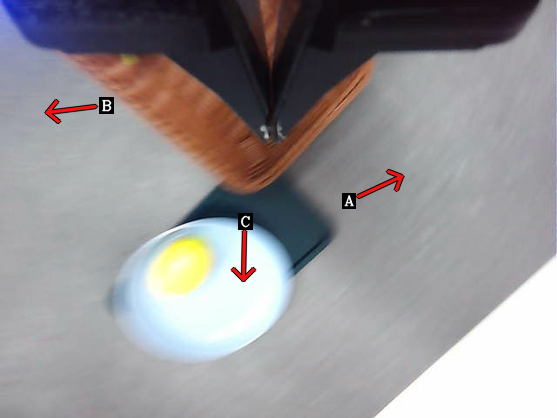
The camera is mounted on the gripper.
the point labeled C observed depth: 20.8 inches
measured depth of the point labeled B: 15.6 inches
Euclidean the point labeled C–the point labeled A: 9.9 inches
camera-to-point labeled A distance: 20.8 inches
